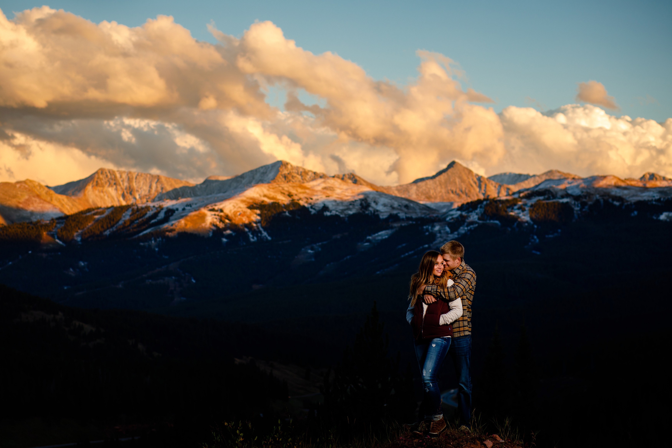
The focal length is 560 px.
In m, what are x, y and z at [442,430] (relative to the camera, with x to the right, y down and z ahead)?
(3.14, 6.10, 16.44)

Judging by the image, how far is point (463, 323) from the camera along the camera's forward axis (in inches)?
676

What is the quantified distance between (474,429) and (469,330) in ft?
10.4

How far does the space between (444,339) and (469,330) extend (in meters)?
0.86

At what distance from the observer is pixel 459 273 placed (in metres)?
17.4

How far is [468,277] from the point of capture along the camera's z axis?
17281 mm

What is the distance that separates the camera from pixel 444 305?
1692cm

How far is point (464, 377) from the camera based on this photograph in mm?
17422

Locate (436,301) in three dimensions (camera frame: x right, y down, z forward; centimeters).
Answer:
(305, 234, 1691)

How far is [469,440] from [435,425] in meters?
1.03

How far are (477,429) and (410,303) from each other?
4.35 meters

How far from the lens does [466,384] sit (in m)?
17.3

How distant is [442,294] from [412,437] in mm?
4360

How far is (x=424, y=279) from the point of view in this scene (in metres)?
17.1

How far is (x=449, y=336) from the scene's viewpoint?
675 inches

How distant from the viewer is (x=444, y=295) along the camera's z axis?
16.7 m

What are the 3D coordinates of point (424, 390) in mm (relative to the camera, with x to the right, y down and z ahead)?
(2810, 5302, 17734)
